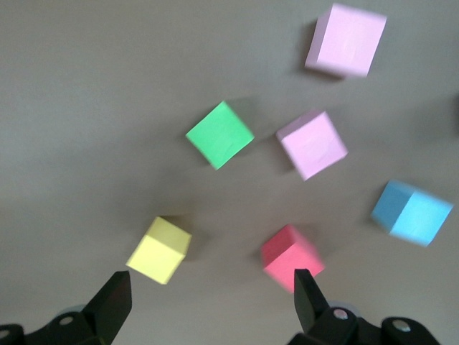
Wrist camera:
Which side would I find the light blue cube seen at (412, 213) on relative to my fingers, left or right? Right
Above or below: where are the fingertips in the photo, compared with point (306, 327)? Above
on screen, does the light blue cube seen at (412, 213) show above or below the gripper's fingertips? Above
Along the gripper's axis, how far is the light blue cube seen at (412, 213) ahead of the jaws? 203 millimeters
